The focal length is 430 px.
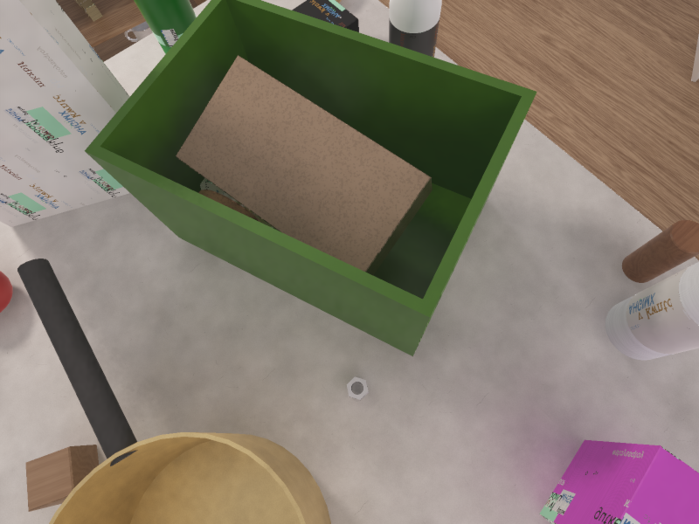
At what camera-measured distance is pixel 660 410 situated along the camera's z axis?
399 mm

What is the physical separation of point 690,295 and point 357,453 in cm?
30.2

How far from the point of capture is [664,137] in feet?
4.59

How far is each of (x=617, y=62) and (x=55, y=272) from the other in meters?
1.80

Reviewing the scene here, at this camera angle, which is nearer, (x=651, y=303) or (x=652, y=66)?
(x=651, y=303)

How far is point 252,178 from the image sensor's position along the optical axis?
371mm

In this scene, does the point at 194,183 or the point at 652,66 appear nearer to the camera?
the point at 194,183

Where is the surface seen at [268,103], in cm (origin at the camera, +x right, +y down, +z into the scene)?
(-7.0, -13.7, 37.0)

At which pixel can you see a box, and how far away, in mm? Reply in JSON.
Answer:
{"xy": [304, 168], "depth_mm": 361}

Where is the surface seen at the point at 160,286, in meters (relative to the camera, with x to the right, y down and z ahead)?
(-0.213, 0.027, 0.481)

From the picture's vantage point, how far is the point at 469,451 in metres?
0.40

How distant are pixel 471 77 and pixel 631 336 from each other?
0.27 metres

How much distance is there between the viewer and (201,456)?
0.41 metres

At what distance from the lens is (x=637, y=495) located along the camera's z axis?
27.6cm

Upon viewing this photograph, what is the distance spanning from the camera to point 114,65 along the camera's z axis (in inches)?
23.89

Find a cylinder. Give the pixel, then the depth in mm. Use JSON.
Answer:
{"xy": [663, 251], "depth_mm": 385}

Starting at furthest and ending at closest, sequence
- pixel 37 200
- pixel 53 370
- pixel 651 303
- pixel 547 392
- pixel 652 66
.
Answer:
pixel 652 66 > pixel 37 200 > pixel 53 370 > pixel 547 392 > pixel 651 303

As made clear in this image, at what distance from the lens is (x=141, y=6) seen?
1.663 feet

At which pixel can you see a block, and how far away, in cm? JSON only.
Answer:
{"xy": [58, 474], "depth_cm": 37.9}

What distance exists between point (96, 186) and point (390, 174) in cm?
36.3

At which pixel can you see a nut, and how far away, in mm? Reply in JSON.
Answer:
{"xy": [352, 383], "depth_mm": 418}
